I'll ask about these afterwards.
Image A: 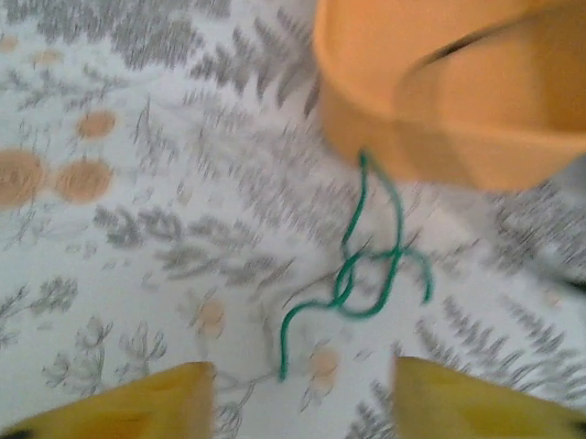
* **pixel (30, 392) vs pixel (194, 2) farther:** Pixel (194, 2).
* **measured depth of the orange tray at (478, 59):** 29.3 centimetres.
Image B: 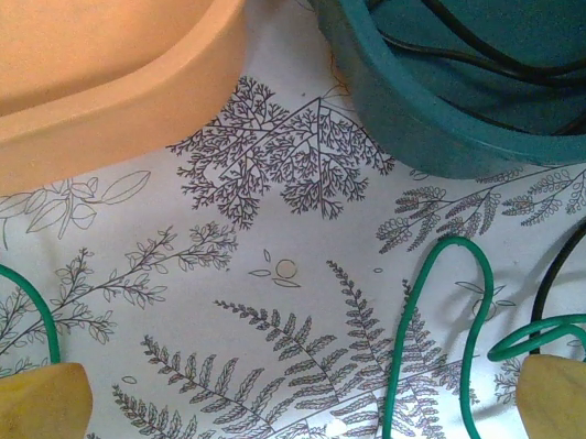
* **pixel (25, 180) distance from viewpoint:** 14.0 centimetres.
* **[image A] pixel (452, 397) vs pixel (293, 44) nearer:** Pixel (452, 397).
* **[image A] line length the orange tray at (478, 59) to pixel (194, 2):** 20.3 centimetres.
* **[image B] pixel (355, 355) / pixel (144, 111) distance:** 10.5 centimetres.
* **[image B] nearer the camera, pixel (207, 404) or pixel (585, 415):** Pixel (585, 415).
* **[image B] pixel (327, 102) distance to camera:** 16.7 centimetres.
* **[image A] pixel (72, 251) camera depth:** 21.5 centimetres.
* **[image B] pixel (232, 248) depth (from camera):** 15.8 centimetres.
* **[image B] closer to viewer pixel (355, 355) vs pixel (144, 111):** Pixel (144, 111).
